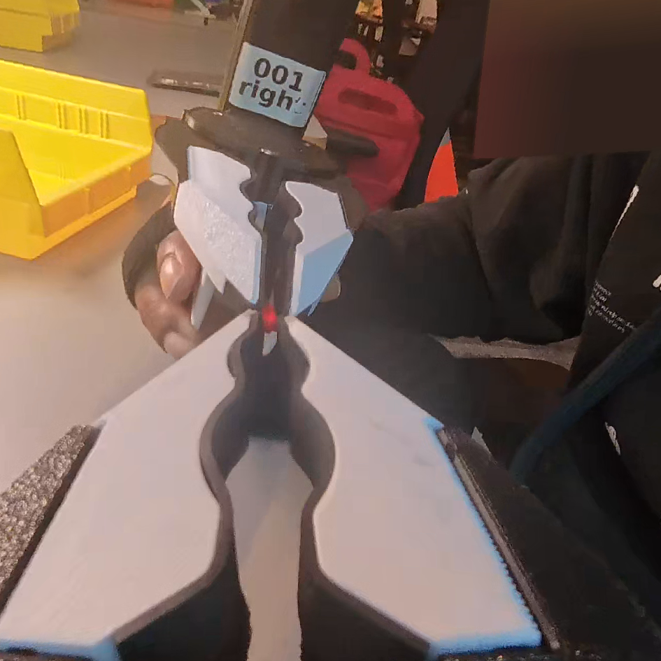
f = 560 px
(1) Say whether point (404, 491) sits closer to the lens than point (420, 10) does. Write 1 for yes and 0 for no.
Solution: 1
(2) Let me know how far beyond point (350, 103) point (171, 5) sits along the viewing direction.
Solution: 2.172 m
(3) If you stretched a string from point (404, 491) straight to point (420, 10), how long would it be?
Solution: 5.787 m
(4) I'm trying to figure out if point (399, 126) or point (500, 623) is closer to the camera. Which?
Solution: Point (500, 623)
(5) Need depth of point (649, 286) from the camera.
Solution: 0.286 m
